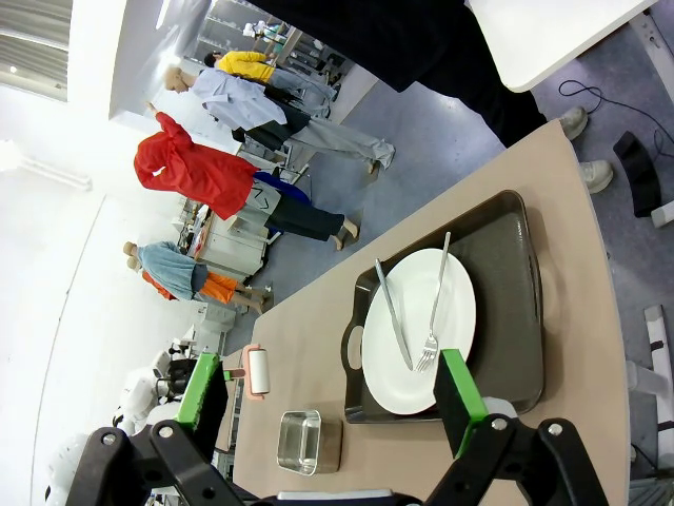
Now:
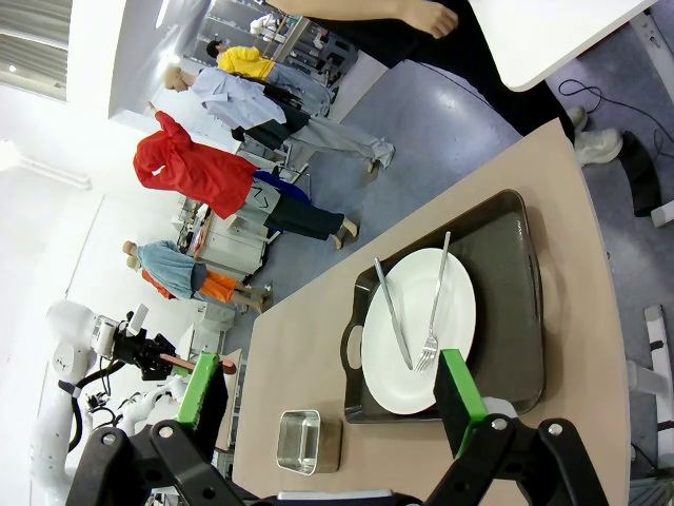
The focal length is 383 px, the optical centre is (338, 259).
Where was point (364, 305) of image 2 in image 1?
[365, 305]
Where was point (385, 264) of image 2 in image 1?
[386, 264]
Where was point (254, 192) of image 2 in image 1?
[254, 193]
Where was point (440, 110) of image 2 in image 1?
[440, 110]
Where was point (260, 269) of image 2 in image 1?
[261, 270]
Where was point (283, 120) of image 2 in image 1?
[284, 121]
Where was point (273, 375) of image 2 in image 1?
[273, 376]
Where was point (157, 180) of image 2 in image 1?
[157, 181]
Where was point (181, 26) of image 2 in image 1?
[182, 27]
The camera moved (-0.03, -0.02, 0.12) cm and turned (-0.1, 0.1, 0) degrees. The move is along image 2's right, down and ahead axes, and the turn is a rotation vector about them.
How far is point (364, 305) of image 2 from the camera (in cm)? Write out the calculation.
Same point in image 1: (365, 305)
Lens distortion: small
Without the rotation = (365, 305) rotated by (0.1, -0.1, 0) degrees = (364, 304)
Parallax in y = 304 - 305 = -1 px, too small to triangulate
Estimated depth ~ 71.8 cm
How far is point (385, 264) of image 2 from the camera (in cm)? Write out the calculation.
Same point in image 1: (386, 264)
Lens distortion: small
Without the rotation = (386, 264) rotated by (0.1, -0.1, 0) degrees = (385, 263)
Parallax in y = 263 - 264 = -1 px, too small to triangulate
Estimated depth ~ 68.8 cm
